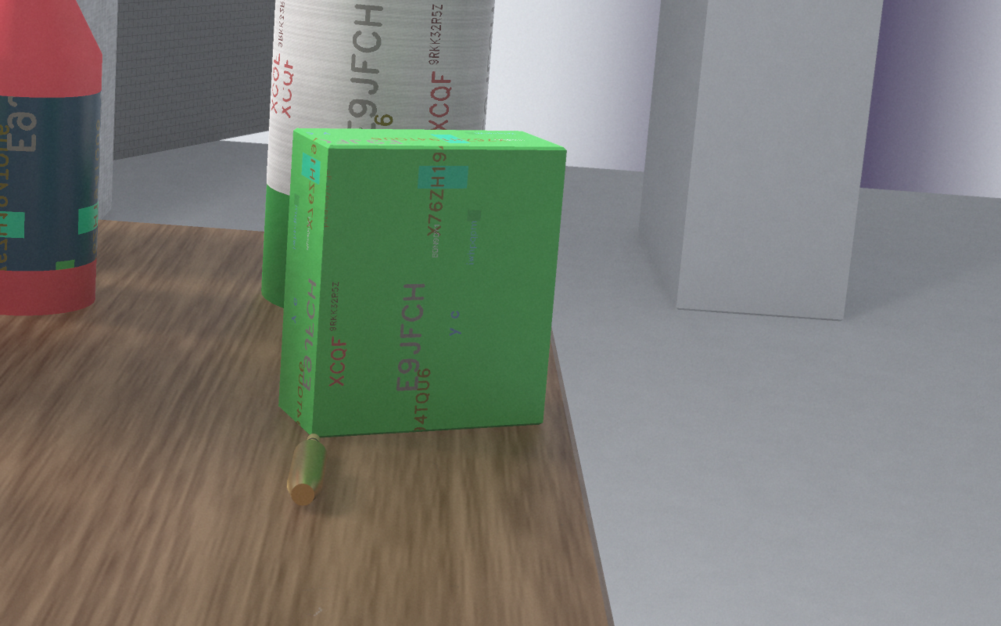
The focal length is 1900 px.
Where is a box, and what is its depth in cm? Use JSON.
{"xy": [419, 279], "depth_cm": 52.2}
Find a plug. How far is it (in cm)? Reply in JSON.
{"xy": [307, 470], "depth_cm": 46.8}
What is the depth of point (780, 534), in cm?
234.5
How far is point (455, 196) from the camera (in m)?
0.520
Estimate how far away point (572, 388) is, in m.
2.914
